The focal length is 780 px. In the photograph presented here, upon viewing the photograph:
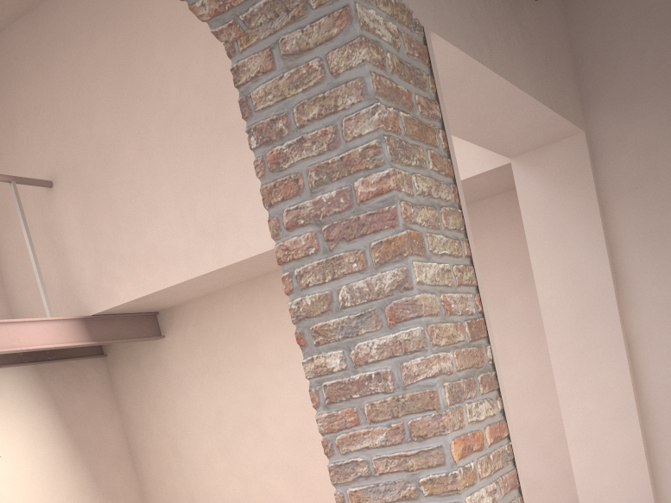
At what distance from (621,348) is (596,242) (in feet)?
1.77

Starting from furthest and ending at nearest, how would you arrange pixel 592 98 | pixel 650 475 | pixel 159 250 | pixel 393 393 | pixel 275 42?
pixel 159 250, pixel 592 98, pixel 650 475, pixel 275 42, pixel 393 393

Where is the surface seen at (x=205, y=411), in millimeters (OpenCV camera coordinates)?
(-1050, 1243, 6277)

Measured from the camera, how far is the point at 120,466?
657 cm

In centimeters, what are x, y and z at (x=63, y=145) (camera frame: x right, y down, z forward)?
(-188, -68, 604)

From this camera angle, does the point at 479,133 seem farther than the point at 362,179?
Yes

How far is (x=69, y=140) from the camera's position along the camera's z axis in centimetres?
601

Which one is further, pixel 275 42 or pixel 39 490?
pixel 39 490

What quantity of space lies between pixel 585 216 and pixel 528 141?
0.46 metres

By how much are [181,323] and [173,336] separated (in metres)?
0.14

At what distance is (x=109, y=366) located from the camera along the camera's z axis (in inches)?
269

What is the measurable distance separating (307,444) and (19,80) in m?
3.25

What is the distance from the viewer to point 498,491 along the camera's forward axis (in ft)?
7.04

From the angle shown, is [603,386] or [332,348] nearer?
[332,348]

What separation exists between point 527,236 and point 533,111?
0.82 meters

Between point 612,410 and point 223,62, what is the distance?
10.3 ft

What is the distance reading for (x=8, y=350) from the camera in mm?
5259

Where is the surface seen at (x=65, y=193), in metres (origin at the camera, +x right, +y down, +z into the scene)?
(-1.91, -0.37, 6.05)

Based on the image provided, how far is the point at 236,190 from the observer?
526 centimetres

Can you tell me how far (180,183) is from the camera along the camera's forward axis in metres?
5.49

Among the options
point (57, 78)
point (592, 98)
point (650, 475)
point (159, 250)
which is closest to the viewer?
point (650, 475)

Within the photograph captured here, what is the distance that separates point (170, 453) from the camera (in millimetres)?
6474

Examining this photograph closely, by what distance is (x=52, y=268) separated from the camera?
6142 mm
